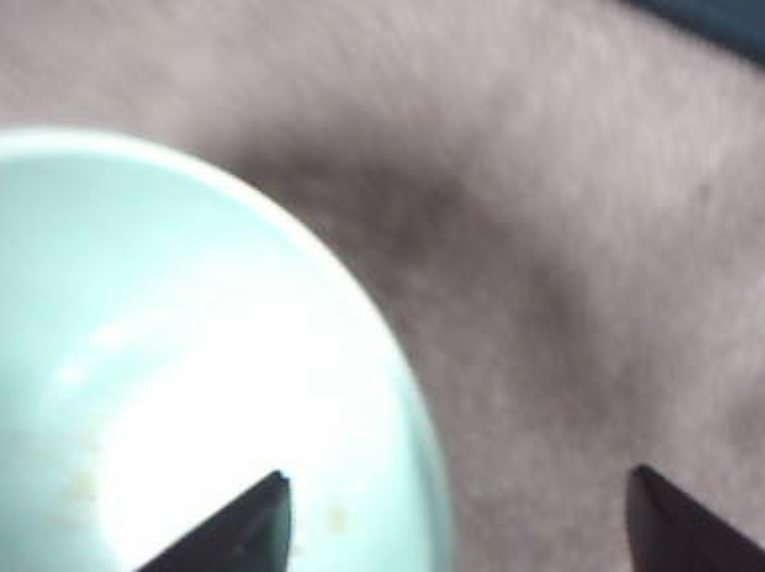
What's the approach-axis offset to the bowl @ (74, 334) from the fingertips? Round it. That'd be 2 in.
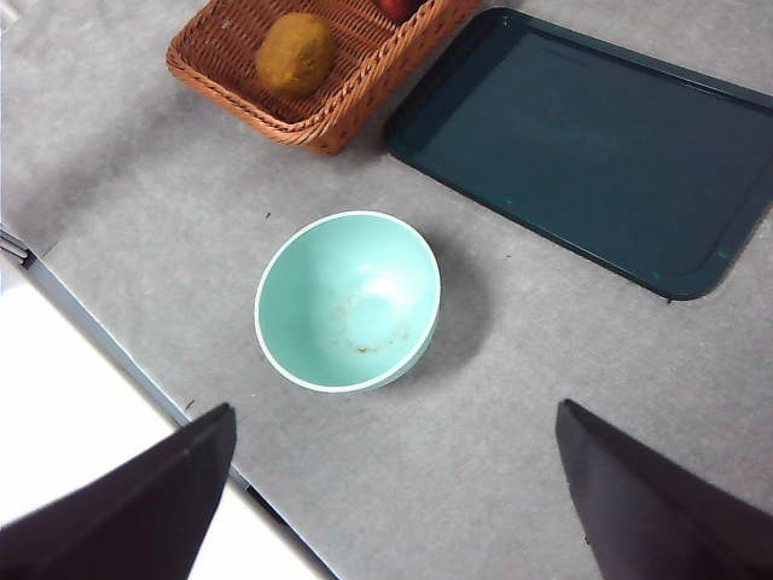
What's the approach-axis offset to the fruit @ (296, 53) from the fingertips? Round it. That'd be 15 in.
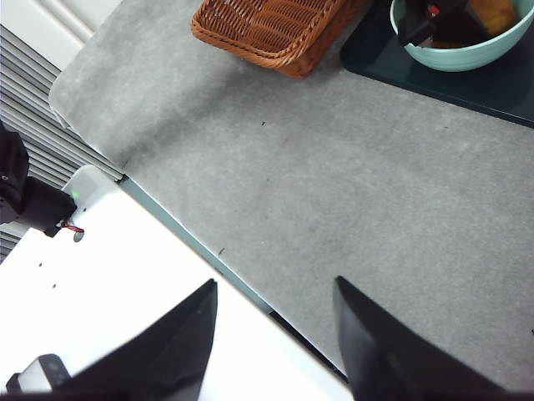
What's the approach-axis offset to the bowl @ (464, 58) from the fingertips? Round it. That'd be 9 in.
